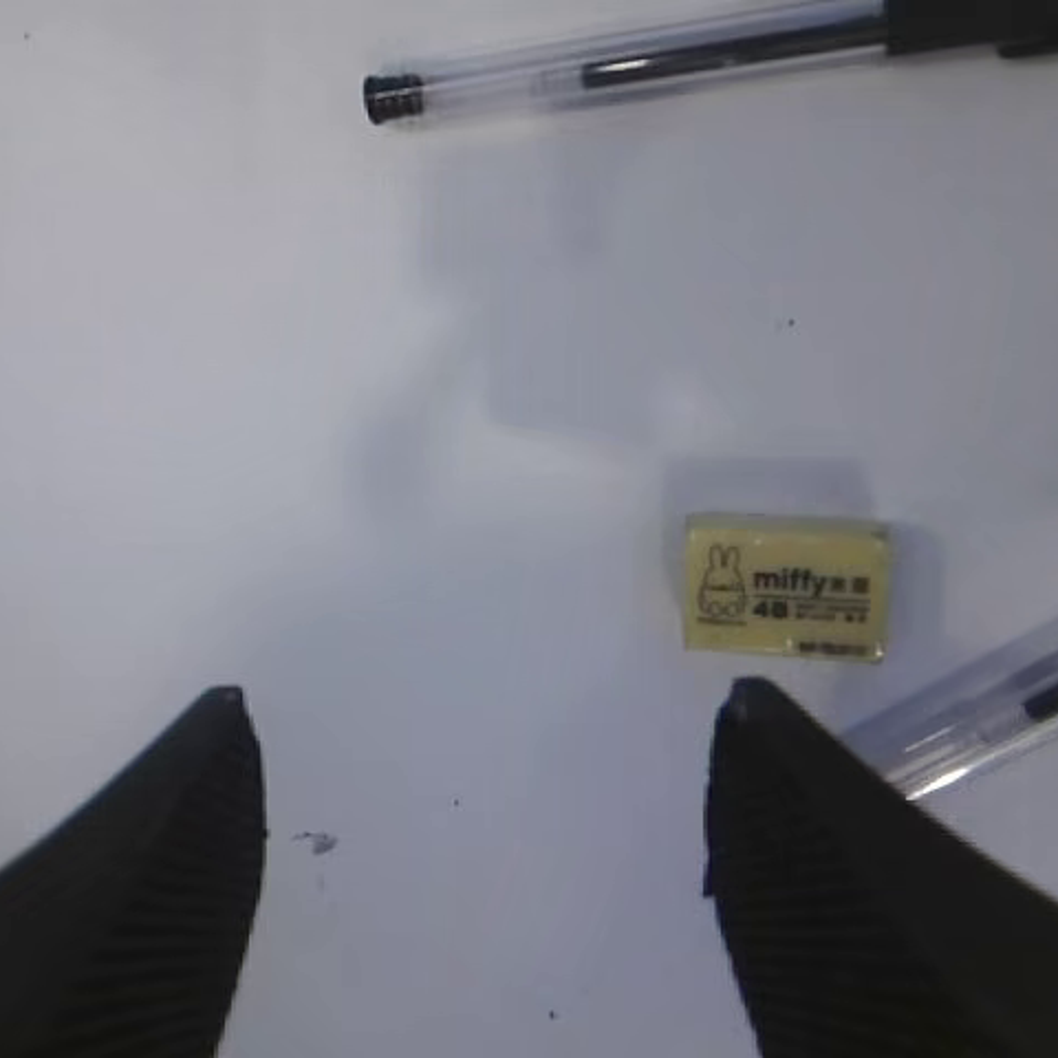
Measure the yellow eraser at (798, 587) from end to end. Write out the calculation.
True size ≈ 3.2 cm
Opposite edges: (686, 583), (889, 591)
Size in the image = √((889 - 686)² + (591 - 583)²) = 203 px
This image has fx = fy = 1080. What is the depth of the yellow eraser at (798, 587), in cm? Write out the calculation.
Distance = focal length × true size / size in the image = 1080 × 3.2 / 203 = 17.0 cm
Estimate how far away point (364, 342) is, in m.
0.201
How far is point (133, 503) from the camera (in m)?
0.220
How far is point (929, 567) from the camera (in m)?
0.182
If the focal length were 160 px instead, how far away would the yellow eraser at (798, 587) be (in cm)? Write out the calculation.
Distance = focal length × true size / size in the image = 160 × 3.2 / 203 = 2.5 cm
